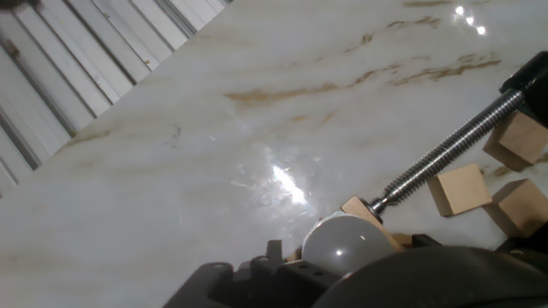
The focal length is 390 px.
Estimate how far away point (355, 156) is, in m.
0.319
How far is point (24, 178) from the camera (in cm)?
34.0
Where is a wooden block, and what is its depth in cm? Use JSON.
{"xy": [459, 191], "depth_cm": 28.1}
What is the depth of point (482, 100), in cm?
31.7
